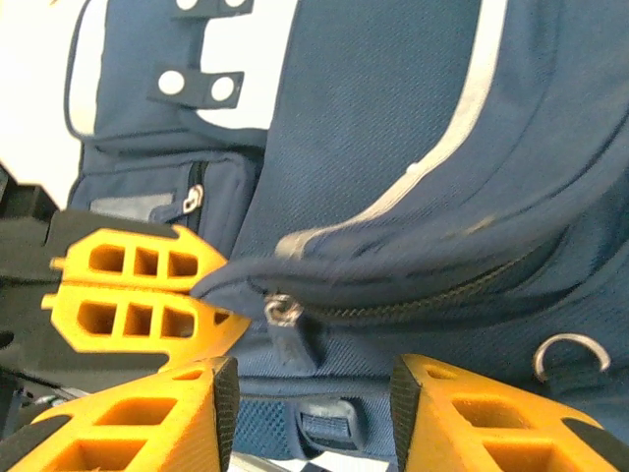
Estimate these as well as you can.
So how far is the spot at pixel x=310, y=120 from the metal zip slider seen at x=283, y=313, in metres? 0.107
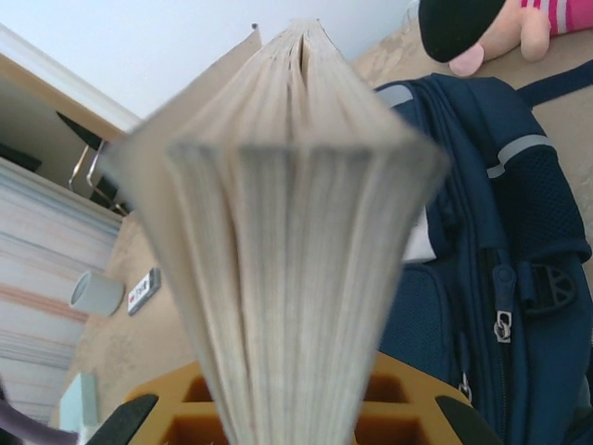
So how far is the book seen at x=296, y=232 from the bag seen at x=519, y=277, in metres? 0.230
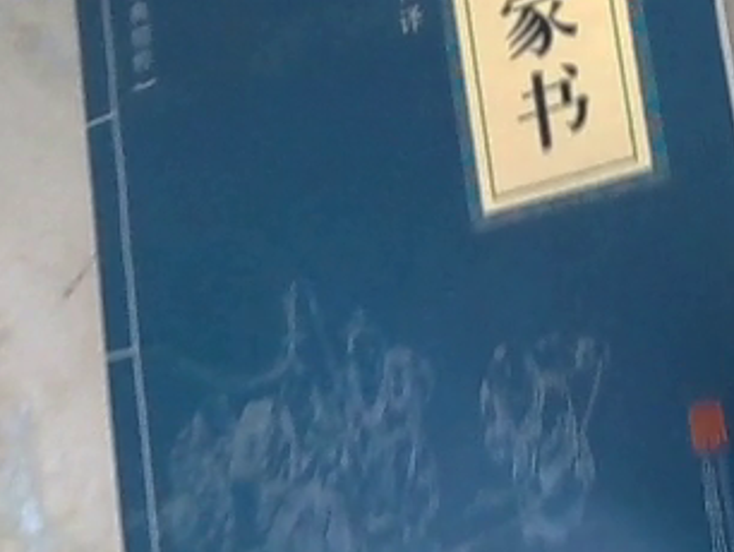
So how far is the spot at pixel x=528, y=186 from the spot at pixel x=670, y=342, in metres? 0.035
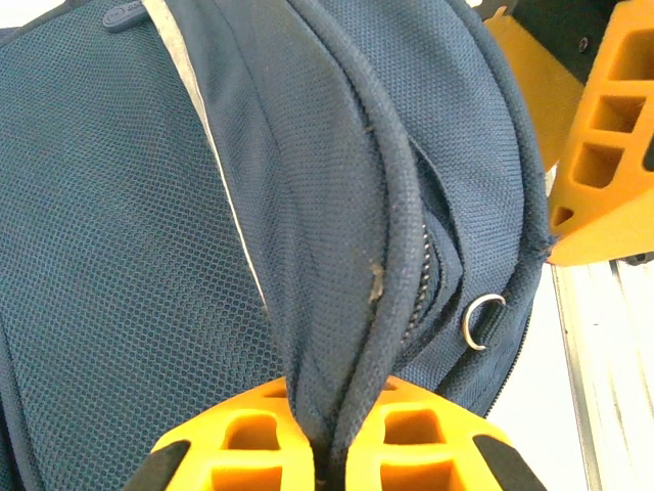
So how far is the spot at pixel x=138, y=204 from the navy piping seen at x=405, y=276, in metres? 0.135
